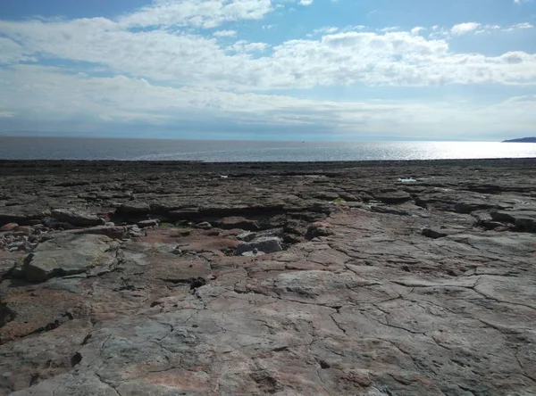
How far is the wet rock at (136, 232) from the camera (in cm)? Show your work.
Edge pixels: (127, 232), (144, 232)
Actual span ≈ 31.2 cm
Span in pixels = 144 - 127 = 17 px
Focal length ≈ 420 px
Depth = focal length · actual span / span in pixels = 420 · 31.2 / 17 = 770.8 cm
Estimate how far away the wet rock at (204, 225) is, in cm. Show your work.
Edge pixels: (195, 225), (211, 225)
Actual span ≈ 35.3 cm
Span in pixels = 211 - 195 = 16 px
Depth = focal length · actual span / span in pixels = 420 · 35.3 / 16 = 926.6 cm
